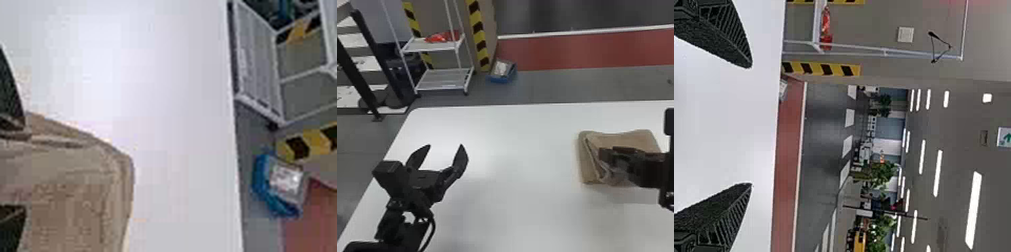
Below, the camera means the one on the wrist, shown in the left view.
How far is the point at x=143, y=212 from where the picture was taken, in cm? Around 34.4 cm.
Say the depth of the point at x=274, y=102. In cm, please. Around 222.8 cm.
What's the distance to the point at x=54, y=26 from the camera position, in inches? Around 13.2 in.
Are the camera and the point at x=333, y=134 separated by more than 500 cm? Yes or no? No.
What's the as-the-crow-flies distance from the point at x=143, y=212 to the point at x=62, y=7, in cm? Around 16.2 cm.
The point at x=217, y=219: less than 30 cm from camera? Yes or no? No.
